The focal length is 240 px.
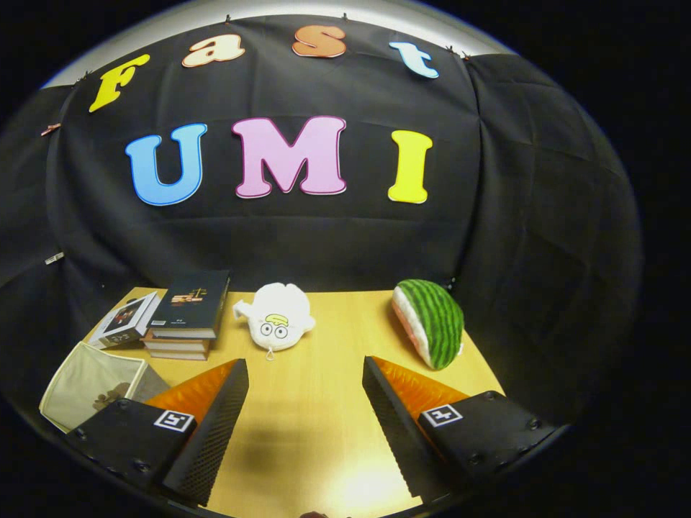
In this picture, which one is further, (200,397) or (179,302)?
(179,302)

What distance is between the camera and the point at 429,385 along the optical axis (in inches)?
3.97

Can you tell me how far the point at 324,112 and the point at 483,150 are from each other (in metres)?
0.695

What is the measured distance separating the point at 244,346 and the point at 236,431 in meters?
0.255

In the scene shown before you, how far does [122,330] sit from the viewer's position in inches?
13.39

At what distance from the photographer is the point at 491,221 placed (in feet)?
2.778

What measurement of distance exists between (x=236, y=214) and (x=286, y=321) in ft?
1.495

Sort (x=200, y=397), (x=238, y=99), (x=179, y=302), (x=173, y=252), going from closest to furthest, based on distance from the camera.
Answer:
(x=200, y=397) → (x=179, y=302) → (x=238, y=99) → (x=173, y=252)

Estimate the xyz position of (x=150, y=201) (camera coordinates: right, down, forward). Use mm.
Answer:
(-667, -248, 593)

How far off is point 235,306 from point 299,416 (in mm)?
322

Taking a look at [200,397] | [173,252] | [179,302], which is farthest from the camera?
[173,252]

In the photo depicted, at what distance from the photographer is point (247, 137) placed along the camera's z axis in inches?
23.76

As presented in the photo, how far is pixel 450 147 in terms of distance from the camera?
2.552ft

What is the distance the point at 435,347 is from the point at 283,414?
0.335 meters

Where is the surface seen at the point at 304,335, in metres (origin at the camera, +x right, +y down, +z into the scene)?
(-0.100, 0.225, 0.569)

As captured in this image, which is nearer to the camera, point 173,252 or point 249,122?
point 249,122

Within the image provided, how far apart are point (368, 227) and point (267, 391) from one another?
0.675 metres

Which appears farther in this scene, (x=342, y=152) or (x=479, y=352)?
(x=342, y=152)

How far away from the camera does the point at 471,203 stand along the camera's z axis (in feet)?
2.990

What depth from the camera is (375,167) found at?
752 mm

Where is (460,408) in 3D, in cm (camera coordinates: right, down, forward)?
(5.0, 6.7, 6.8)

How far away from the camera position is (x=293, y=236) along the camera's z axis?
79.1cm

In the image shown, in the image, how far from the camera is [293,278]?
2.799 feet
